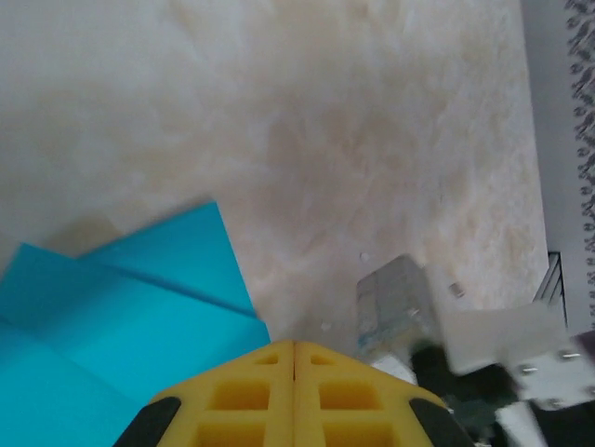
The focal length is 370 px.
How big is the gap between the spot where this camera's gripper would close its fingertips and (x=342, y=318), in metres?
0.121

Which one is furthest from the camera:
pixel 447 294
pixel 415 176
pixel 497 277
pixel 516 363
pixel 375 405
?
pixel 497 277

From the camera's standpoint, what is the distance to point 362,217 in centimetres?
22.4

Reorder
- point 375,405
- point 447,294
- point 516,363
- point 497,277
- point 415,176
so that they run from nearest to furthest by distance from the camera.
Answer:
point 375,405, point 516,363, point 447,294, point 415,176, point 497,277

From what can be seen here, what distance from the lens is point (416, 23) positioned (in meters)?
0.275

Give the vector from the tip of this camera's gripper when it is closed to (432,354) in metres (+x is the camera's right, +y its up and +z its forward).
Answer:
(0.038, -0.001, 0.006)

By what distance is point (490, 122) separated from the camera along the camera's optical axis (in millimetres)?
386

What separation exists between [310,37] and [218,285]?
5.46 inches

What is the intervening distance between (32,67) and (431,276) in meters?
0.141

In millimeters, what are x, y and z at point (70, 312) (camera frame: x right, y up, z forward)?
(-70, -27, 115)

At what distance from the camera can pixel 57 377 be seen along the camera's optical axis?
0.368 feet

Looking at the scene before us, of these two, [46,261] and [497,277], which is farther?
[497,277]

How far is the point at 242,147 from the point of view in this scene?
0.163 metres

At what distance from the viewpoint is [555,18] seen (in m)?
0.497

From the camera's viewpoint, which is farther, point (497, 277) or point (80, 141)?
point (497, 277)

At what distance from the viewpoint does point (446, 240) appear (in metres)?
0.307

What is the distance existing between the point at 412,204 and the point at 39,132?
0.228 m

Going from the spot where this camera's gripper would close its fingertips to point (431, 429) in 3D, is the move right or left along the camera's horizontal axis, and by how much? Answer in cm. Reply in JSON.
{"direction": "right", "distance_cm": 2.1}

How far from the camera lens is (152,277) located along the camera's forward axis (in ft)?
0.437

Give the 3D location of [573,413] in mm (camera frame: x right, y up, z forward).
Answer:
(102, -67, 131)

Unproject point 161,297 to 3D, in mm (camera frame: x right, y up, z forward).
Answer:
(-48, -26, 135)

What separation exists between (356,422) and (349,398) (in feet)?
0.048

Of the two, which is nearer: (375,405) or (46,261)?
(375,405)

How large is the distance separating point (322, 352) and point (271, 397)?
0.021m

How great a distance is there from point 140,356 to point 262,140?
0.341 feet

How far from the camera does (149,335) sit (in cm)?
13.2

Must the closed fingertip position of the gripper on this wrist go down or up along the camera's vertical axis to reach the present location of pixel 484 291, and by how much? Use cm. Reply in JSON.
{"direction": "down", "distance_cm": 3.1}
